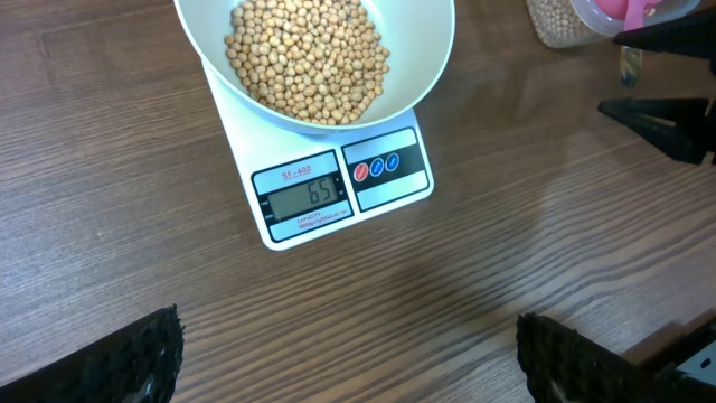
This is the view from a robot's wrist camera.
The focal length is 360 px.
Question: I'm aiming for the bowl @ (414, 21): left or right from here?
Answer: Right.

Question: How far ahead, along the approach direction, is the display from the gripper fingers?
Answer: 186mm.

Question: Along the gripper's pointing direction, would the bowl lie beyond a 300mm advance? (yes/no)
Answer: No.

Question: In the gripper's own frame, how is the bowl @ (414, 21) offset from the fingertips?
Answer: 41mm right, 74mm up, 229mm forward.

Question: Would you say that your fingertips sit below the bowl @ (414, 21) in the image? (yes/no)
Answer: Yes.

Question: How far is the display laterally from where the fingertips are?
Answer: 37mm left.

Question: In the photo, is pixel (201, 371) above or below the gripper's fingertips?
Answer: Below.

